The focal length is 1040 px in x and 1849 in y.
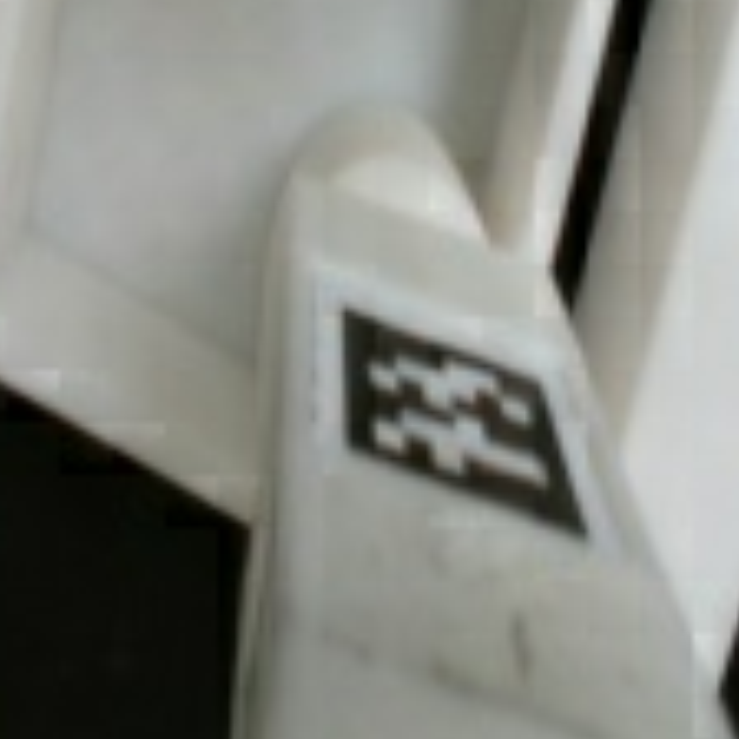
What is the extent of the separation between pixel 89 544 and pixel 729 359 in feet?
0.315

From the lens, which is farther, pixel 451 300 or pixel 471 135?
pixel 471 135

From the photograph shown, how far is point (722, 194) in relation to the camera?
0.130 metres

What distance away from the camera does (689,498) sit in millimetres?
136

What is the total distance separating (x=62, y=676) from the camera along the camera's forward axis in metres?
0.167

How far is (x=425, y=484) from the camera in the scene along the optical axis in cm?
7.9

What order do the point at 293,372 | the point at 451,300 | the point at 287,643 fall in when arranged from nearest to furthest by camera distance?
the point at 287,643, the point at 293,372, the point at 451,300

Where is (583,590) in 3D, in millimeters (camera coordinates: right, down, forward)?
(15, 9, 76)

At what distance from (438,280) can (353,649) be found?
50mm

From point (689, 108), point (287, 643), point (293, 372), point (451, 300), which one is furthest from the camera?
point (689, 108)

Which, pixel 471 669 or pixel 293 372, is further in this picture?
pixel 293 372

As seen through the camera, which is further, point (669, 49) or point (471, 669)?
point (669, 49)

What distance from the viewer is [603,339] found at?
144 mm

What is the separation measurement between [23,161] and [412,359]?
0.232 feet

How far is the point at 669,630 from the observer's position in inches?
3.01

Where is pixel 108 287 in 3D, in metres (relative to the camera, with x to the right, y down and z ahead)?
(-0.039, -0.007, 0.153)

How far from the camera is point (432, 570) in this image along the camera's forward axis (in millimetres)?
70

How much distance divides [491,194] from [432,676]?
0.302ft

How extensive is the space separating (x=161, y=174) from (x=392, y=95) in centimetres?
3.5

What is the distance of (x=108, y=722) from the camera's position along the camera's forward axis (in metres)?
0.169

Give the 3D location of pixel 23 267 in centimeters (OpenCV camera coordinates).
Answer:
(-4.9, -0.8, 14.5)

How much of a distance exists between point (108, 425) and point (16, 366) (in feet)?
0.040

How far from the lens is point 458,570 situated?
7.1cm
